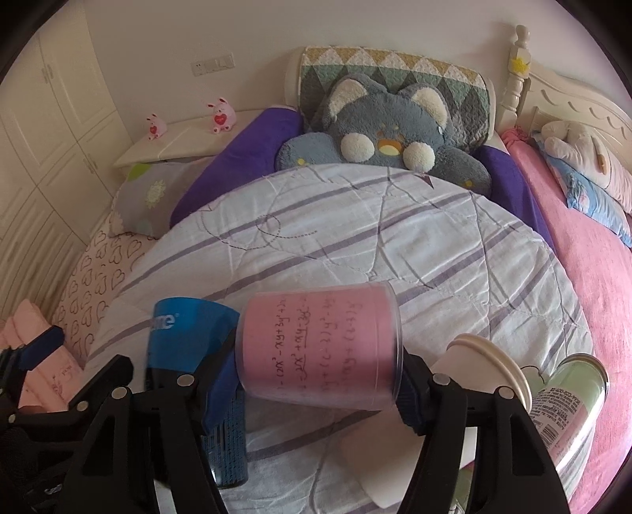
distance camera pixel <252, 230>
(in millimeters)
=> 226 mm
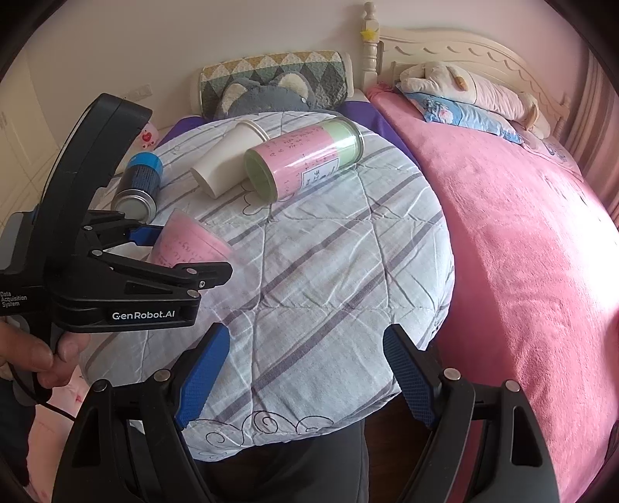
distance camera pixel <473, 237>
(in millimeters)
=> 428 mm
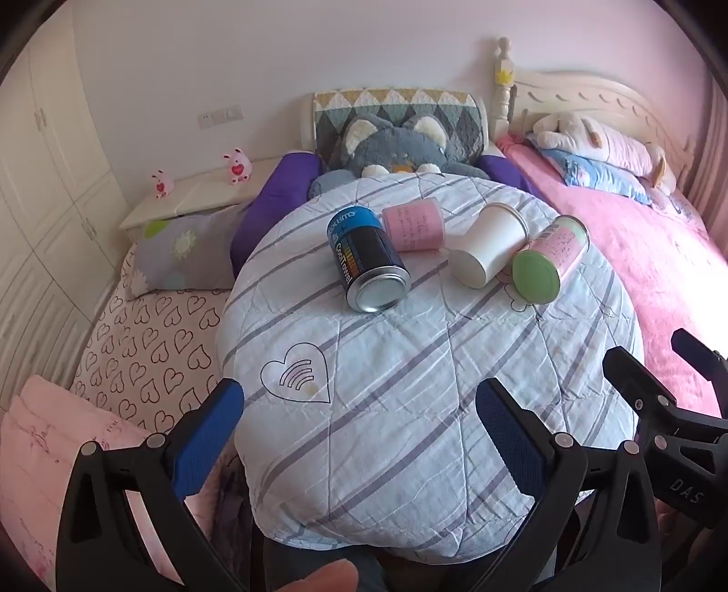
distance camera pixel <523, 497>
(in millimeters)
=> 155 mm
